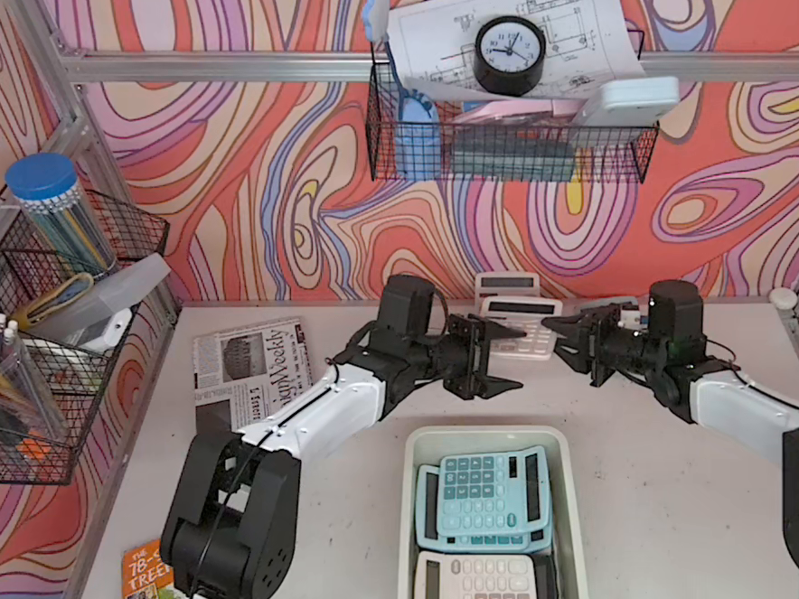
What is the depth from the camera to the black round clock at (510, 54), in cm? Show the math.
Edge pixels: (474, 54), (546, 54)
Real size ≈ 8.6 cm
Apparent size = 546 - 474 = 72 px
Focal length ≈ 660 px
Depth = focal length × real size / apparent size = 660 × 8.6 / 72 = 78.8 cm
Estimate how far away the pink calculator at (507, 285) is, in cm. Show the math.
Edge pixels: (474, 285), (540, 285)
Real size ≈ 12.2 cm
Apparent size = 540 - 474 = 66 px
Depth = focal length × real size / apparent size = 660 × 12.2 / 66 = 122.0 cm
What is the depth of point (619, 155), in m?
0.920
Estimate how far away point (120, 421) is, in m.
1.093
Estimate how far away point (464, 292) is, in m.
1.248
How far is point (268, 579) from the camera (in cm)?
53.9
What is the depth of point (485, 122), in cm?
79.3
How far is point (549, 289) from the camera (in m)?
1.250
